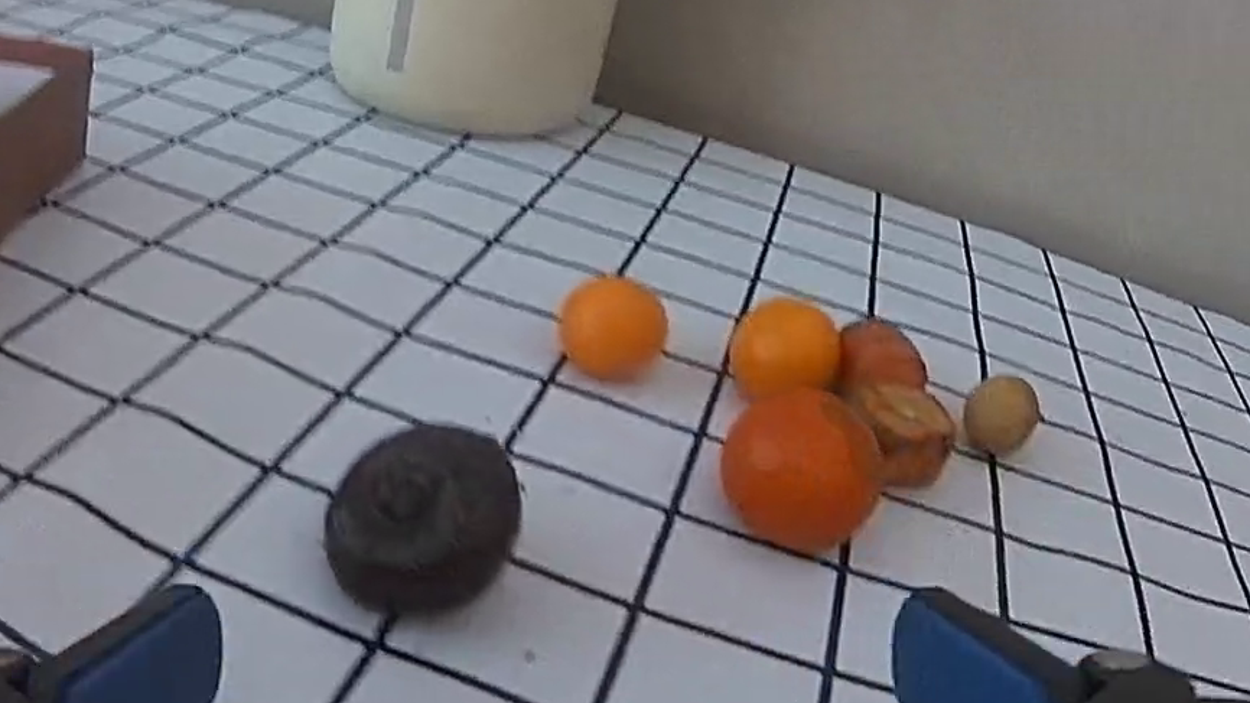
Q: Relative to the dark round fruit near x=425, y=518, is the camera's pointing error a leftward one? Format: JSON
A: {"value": "no"}
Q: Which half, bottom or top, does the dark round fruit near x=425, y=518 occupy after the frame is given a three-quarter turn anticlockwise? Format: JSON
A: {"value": "top"}
